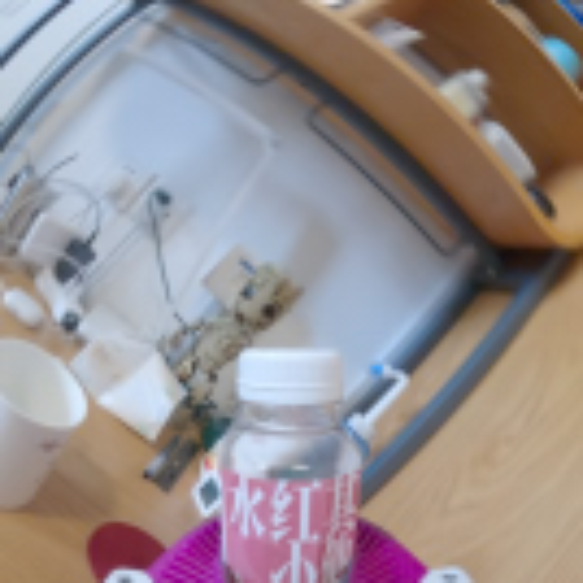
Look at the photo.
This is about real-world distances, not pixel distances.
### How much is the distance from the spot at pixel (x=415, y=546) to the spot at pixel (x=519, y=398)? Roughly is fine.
Estimated: 0.20 m.

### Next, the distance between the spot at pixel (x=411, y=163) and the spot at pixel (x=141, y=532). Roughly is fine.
0.56 m or so.

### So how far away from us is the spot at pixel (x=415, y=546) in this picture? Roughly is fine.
It's about 0.31 m away.

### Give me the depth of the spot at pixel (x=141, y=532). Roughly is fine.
0.25 m or so.

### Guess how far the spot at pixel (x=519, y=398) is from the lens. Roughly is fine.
Close to 0.36 m.

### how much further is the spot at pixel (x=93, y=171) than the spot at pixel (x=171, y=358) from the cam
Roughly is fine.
Something like 0.09 m.

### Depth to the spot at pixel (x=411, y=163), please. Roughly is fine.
I'd estimate 0.52 m.

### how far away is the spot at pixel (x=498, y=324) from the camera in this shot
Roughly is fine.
About 0.46 m from the camera.

